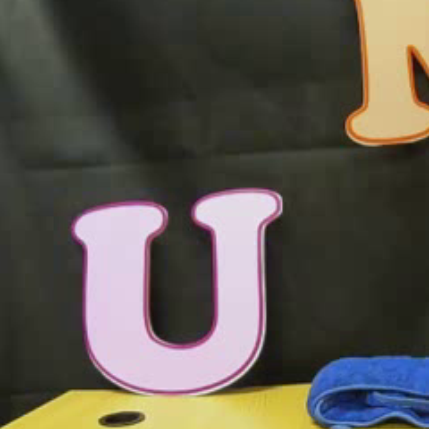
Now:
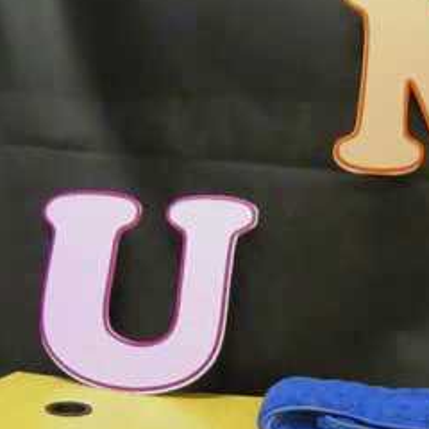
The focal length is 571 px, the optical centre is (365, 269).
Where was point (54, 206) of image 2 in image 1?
[81, 223]
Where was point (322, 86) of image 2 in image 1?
[324, 66]
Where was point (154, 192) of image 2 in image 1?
[177, 195]
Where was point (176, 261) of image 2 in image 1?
[208, 260]
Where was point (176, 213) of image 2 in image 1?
[201, 212]
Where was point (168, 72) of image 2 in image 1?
[170, 75]
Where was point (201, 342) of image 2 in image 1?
[244, 335]
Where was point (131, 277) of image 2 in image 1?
[167, 282]
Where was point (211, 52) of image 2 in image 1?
[208, 50]
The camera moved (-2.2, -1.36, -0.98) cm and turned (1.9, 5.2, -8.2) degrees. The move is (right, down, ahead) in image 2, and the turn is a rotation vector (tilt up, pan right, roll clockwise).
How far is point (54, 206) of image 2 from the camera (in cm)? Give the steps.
Same point in image 1: (81, 223)
Lens distortion: too large to triangulate
Depth by eye ≈ 76.5 cm
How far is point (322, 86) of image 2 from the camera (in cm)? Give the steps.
Same point in image 1: (324, 66)
Lens distortion: too large to triangulate
Depth by eye ≈ 75.9 cm
